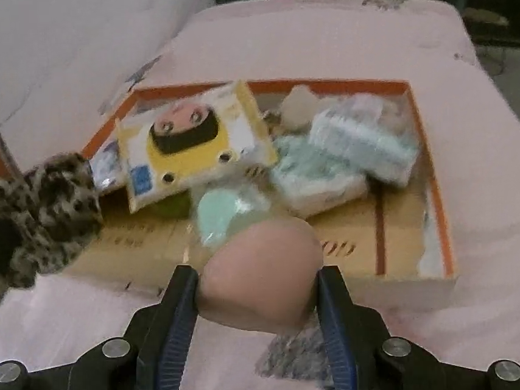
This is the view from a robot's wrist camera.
Q1. What sign is the orange-rimmed cardboard box @ x=390, y=244's horizontal offset from centre if rightward counts as positive, negative or positive?
A1. positive

Q2. Which thirds line could the orange-rimmed cardboard box @ x=390, y=244 reach without crossing the centre of the frame: right or left?
A2. right

